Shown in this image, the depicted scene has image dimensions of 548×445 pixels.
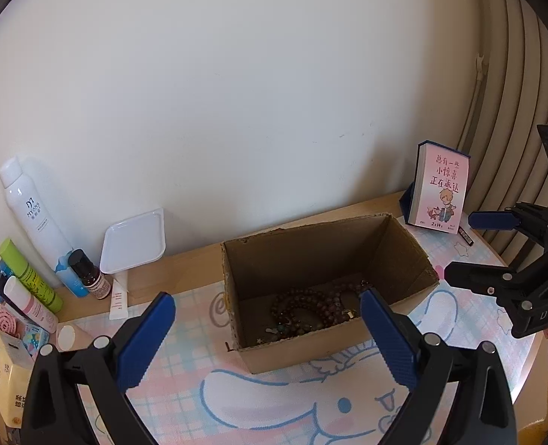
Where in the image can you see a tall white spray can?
(33, 219)

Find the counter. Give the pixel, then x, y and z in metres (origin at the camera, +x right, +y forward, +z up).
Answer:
(183,267), at (-0.134, 0.317, -0.066)

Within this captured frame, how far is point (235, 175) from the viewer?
1.042 feet

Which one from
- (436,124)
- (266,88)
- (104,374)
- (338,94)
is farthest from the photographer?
(436,124)

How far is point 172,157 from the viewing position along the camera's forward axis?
26.4 centimetres

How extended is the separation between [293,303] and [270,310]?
29mm

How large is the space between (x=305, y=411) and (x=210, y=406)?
0.10 metres

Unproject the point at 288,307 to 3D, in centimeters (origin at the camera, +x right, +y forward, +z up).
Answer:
(1.8, 25.7, -10.0)

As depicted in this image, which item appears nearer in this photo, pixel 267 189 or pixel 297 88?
pixel 297 88

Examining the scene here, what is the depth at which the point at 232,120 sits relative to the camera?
0.27m

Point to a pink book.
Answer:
[440,189]

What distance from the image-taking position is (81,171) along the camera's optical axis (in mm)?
211

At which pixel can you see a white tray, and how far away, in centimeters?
(133, 242), 25.2 centimeters

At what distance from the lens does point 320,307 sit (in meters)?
0.25

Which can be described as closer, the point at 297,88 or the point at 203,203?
the point at 297,88

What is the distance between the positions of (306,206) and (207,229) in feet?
0.58

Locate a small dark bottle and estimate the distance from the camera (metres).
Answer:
[90, 274], 0.239 metres

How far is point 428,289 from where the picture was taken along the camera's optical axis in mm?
154

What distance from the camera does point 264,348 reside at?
0.13 m

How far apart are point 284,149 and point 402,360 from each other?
30.4cm

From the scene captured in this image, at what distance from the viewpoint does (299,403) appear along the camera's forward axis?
0.18m

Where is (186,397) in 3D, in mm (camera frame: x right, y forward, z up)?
(-93, 179, -185)

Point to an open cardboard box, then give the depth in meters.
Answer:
(325, 274), 0.269 meters
